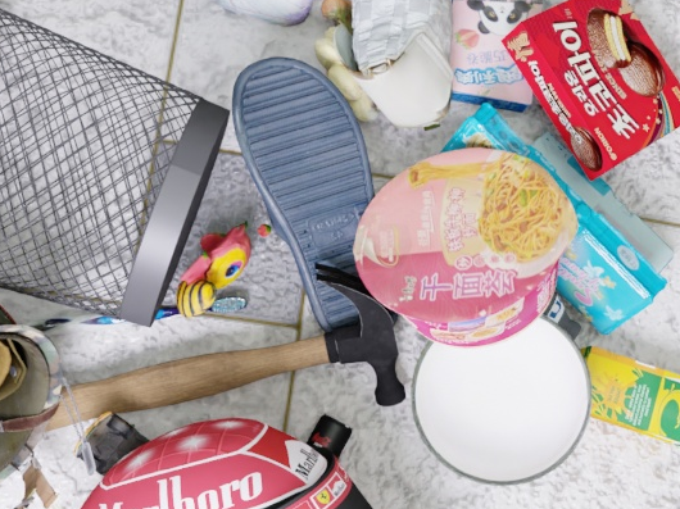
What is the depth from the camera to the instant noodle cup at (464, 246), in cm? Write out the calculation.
Edges: (352, 245), (570, 245)
True size parallel to the image plane ≈ 18.2 cm
Size in pixels = 570 - 352 = 218 px
Focal length ≈ 1180 px
Distance = focal length × true size / size in pixels = 1180 × 18.2 / 218 = 98.5 cm
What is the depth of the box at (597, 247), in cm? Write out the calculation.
Edges: (456, 130), (639, 312)
True size parallel to the image plane ≈ 23.6 cm
Size in pixels = √((639 - 456)² + (312 - 130)²) = 258 px
Distance = focal length × true size / size in pixels = 1180 × 23.6 / 258 = 107.9 cm
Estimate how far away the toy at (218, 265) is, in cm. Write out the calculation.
Edges: (240, 224), (189, 317)
True size parallel to the image plane ≈ 9.0 cm
Size in pixels = √((240 - 189)² + (317 - 224)²) = 106 px
Distance = focal length × true size / size in pixels = 1180 × 9.0 / 106 = 100.2 cm
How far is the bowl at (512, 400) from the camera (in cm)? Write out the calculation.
Edges: (411, 398), (591, 398)
True size parallel to the image plane ≈ 15.7 cm
Size in pixels = 591 - 411 = 180 px
Distance = focal length × true size / size in pixels = 1180 × 15.7 / 180 = 102.9 cm
